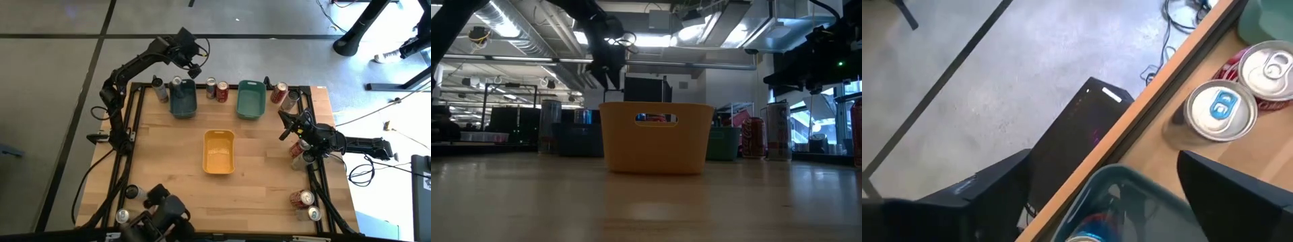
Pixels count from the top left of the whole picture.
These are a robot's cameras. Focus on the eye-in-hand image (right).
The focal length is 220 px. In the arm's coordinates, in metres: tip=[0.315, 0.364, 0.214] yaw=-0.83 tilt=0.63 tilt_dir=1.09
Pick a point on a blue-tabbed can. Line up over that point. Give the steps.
Blue-tabbed can: at (1221, 109)
Where the gripper would land: (1119, 168)
Offset right in the image ≈ 0.089 m
Offset up in the image ≈ 0.045 m
Image right, in the arm's axes = (cos(yaw), sin(yaw)) = (cos(-0.83), sin(-0.83)) = (0.675, -0.738)
Image up, in the arm's axes = (-sin(yaw), cos(yaw)) = (0.738, 0.675)
Move = offset right × image right + offset up × image up = 0.089 × (0.675, -0.738) + 0.045 × (0.738, 0.675) = (0.093, -0.035) m
Target = tip + move = (0.315, 0.364) + (0.093, -0.035) = (0.408, 0.329) m
Length of the move = √(0.093² + (-0.035)²) = 0.099 m
Already lined up (within 0.02 m)? 0.099 ≥ 0.02, so no
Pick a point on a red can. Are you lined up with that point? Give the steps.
Red can: at (1269, 67)
Where the gripper would land: (1119, 168)
Offset right in the image ≈ 0.135 m
Offset up in the image ≈ 0.082 m
Image right, in the arm's axes = (cos(yaw), sin(yaw)) = (cos(-0.83), sin(-0.83)) = (0.675, -0.738)
Image up, in the arm's axes = (-sin(yaw), cos(yaw)) = (0.738, 0.675)
Move = offset right × image right + offset up × image up = 0.135 × (0.675, -0.738) + 0.082 × (0.738, 0.675) = (0.152, -0.044) m
Target = tip + move = (0.315, 0.364) + (0.152, -0.044) = (0.467, 0.320) m
Length of the move = √(0.152² + (-0.044)²) = 0.158 m
Lined up (within 0.02 m)? 0.158 ≥ 0.02, so no
